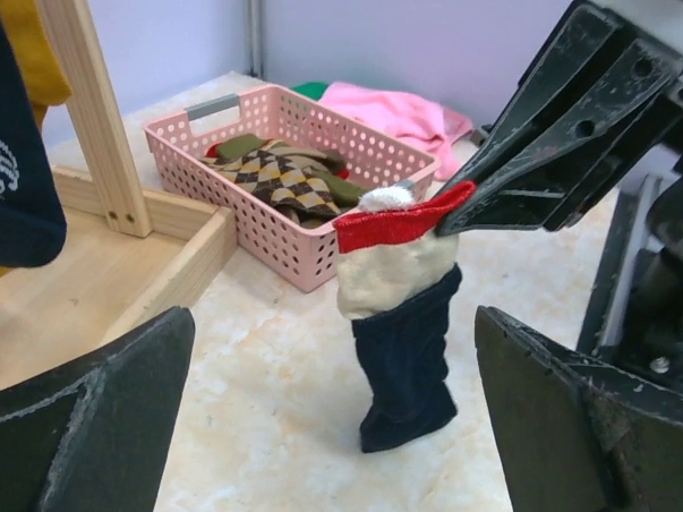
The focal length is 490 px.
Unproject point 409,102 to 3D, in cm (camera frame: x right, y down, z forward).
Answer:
(10.2, -23.2, 73.9)

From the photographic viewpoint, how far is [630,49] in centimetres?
21.1

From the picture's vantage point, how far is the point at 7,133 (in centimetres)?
20.7

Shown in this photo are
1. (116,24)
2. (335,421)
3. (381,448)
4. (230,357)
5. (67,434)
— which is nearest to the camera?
(67,434)

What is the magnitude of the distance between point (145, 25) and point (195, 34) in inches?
4.26

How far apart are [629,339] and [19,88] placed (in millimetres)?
498

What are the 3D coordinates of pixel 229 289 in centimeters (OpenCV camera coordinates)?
(-11.1, 3.3, 48.3)

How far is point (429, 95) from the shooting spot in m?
0.845

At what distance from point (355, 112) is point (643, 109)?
53.8cm

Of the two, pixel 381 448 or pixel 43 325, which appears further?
pixel 43 325

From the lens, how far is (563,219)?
10.38 inches

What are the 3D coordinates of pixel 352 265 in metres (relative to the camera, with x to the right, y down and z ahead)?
(0.005, 0.004, 0.229)

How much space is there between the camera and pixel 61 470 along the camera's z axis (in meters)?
0.076

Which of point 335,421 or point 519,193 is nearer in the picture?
point 519,193

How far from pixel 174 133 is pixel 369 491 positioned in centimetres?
46.3

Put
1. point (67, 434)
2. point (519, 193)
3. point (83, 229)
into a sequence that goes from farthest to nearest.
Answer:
point (83, 229), point (519, 193), point (67, 434)

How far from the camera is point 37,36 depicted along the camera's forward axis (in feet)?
0.980

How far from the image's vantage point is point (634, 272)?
1.761 ft

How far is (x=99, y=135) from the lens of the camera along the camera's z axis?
451mm

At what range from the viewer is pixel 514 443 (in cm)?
11.6

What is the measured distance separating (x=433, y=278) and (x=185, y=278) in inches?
10.54

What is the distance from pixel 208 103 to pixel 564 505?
619 mm

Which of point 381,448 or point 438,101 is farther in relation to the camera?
point 438,101
